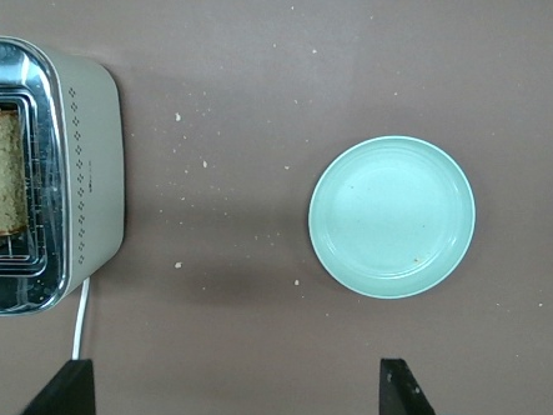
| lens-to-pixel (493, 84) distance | 57 cm. |
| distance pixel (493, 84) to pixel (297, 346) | 41 cm. |
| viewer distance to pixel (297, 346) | 64 cm. |
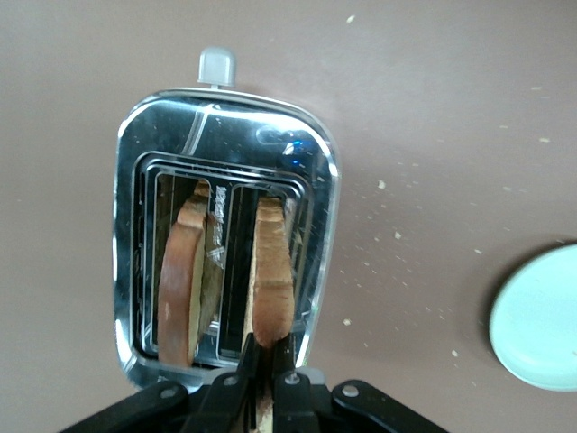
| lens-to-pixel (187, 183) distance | 25 cm. |
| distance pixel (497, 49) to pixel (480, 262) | 24 cm. |
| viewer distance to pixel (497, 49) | 36 cm. |
